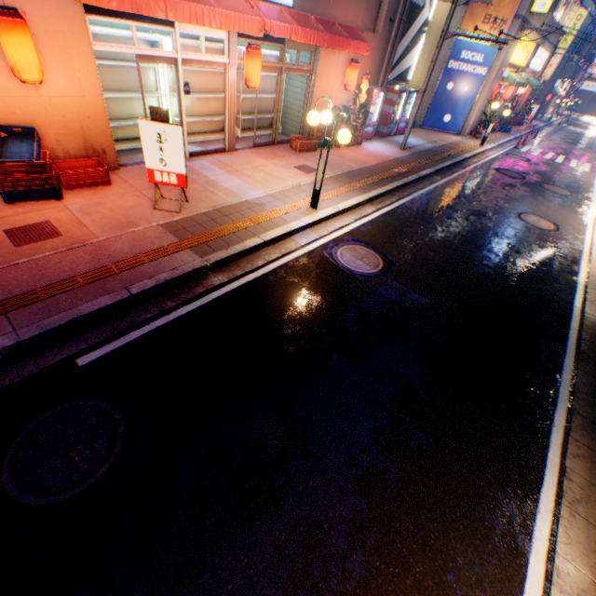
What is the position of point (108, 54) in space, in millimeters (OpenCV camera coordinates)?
(-4924, -6327, 7742)

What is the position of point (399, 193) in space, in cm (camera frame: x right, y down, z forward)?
(352, -361, 1028)

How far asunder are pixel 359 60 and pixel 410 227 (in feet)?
28.2

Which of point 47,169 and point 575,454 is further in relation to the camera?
point 47,169

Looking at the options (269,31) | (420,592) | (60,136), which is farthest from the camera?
(269,31)

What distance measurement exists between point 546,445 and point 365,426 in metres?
2.51

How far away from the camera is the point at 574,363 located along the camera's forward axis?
5289 millimetres

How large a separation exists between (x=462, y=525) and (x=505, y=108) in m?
32.2

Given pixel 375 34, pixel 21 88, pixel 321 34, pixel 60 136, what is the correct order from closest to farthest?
1. pixel 21 88
2. pixel 60 136
3. pixel 321 34
4. pixel 375 34

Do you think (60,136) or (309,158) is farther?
(309,158)

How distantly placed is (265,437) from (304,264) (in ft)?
11.9

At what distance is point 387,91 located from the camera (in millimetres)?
14242

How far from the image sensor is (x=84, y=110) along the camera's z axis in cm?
651

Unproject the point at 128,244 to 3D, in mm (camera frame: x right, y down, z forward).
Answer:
(-3091, -979, 5449)

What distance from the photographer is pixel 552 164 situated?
60.6 ft

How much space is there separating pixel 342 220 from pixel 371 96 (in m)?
8.17

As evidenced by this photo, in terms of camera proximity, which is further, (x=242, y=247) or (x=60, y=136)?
(x=60, y=136)

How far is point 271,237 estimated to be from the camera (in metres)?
6.43

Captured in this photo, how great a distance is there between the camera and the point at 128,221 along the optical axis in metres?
6.02

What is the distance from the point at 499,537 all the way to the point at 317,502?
1950mm

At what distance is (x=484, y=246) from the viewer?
27.1ft

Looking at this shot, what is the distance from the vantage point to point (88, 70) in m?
6.22

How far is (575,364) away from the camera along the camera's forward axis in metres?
5.27
